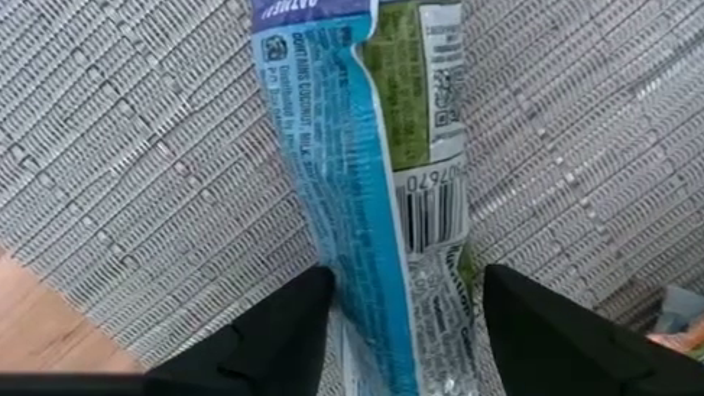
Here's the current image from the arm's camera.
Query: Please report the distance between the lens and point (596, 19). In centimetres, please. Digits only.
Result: 9.7
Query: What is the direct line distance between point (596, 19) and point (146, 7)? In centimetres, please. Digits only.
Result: 9.2
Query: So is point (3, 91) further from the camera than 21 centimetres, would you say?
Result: No.
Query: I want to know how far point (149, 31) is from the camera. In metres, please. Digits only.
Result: 0.095
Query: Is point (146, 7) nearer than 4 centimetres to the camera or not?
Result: No.
